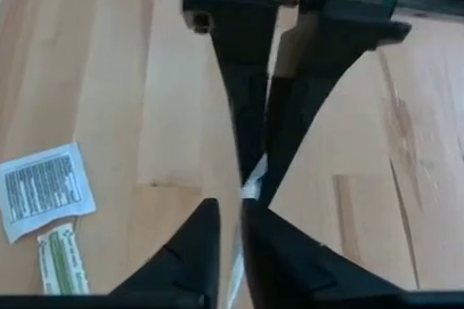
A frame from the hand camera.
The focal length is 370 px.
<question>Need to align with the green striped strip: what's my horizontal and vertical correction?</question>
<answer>Move 9.1 centimeters to the left and 8.2 centimeters down.</answer>
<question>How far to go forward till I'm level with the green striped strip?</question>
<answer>The green striped strip: 8.0 centimeters.</answer>
